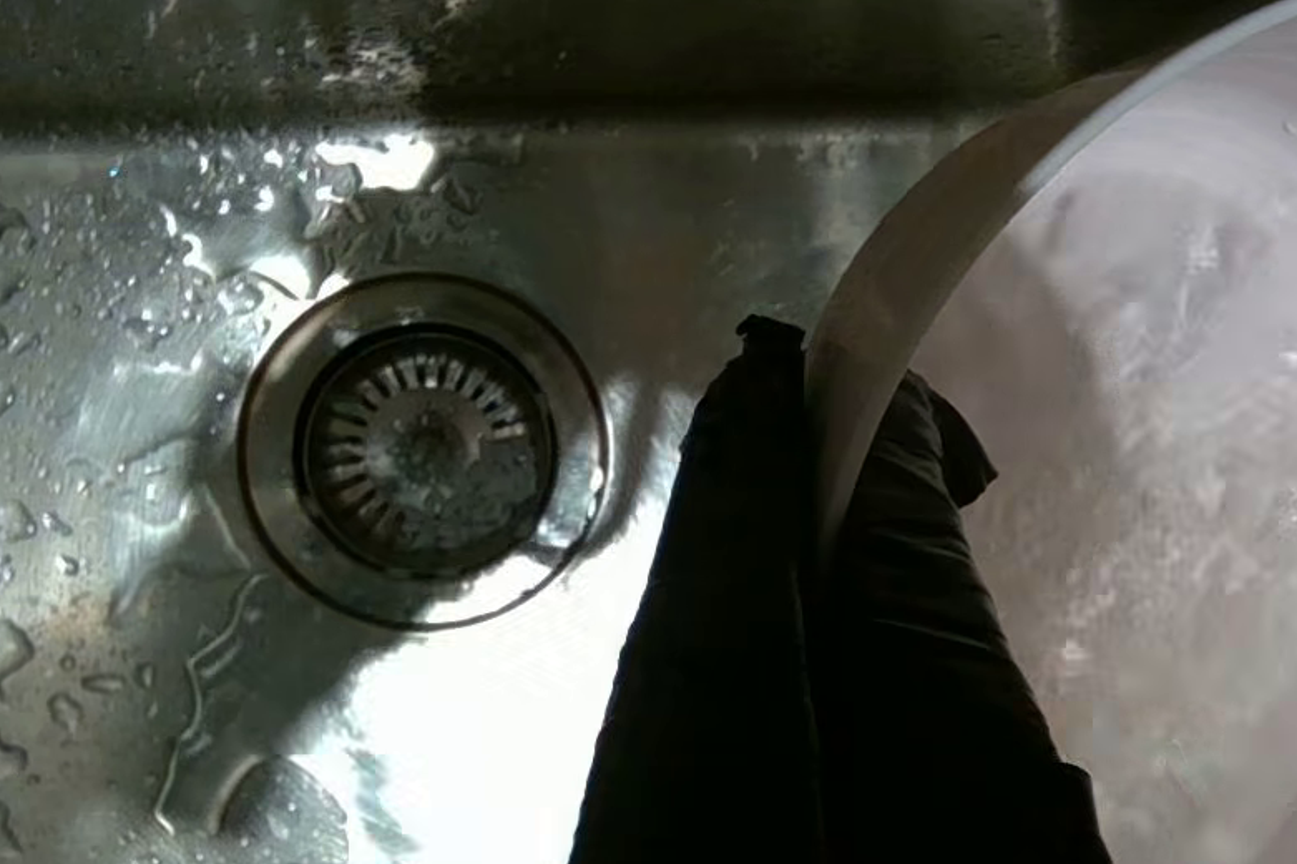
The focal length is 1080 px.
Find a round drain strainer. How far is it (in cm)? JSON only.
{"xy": [424, 429], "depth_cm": 34.4}
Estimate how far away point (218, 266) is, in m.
0.32
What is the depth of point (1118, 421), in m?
0.16
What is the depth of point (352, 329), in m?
0.33
